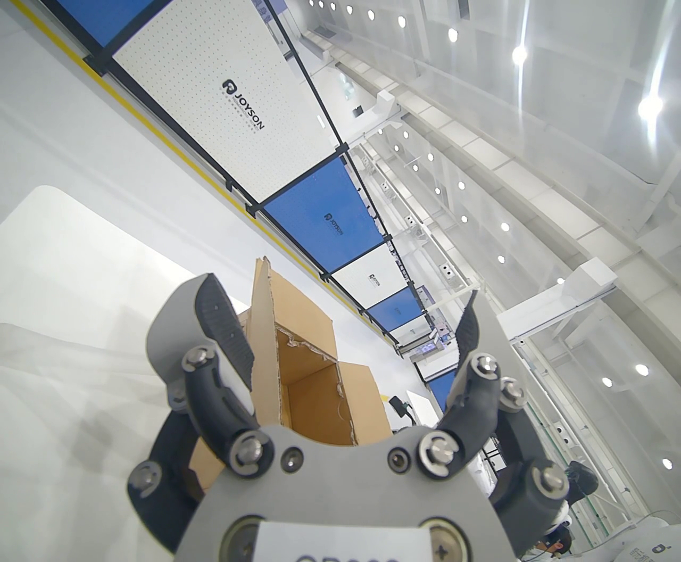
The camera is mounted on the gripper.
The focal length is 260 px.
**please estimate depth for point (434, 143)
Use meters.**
9.09 m

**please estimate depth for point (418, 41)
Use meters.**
8.16 m

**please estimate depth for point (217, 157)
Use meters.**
2.10 m

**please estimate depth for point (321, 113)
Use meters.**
2.11 m

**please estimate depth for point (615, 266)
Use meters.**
5.45 m

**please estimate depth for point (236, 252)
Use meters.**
1.95 m

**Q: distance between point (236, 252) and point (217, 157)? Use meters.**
0.87 m

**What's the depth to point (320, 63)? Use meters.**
10.14 m

